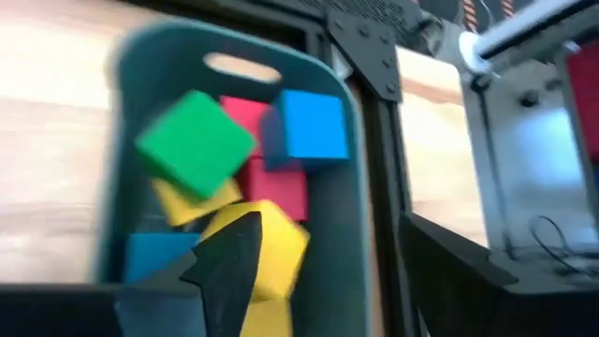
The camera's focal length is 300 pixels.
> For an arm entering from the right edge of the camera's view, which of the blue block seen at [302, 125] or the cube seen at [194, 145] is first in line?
the blue block
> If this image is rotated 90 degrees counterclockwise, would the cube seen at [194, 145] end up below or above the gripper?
below
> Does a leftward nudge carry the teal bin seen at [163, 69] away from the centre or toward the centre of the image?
away from the centre
